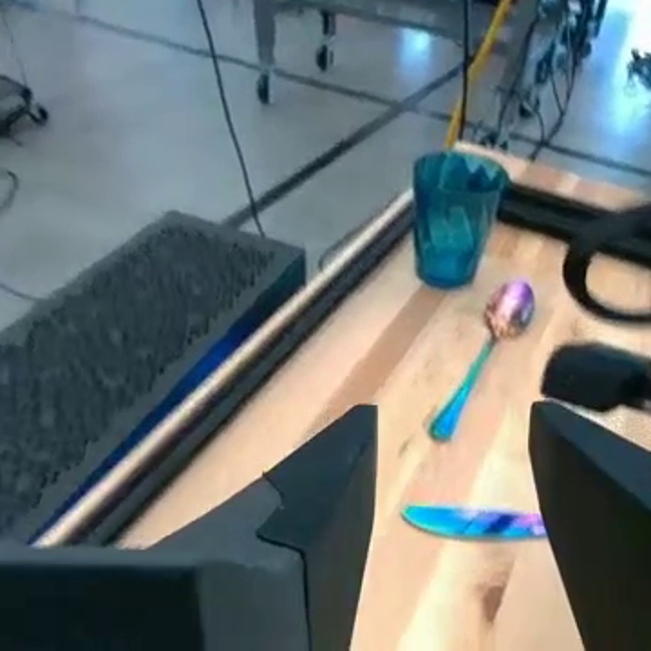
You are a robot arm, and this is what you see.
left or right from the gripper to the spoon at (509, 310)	right
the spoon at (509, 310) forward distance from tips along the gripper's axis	42 centimetres
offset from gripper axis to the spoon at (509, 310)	right by 8 centimetres and down by 11 centimetres
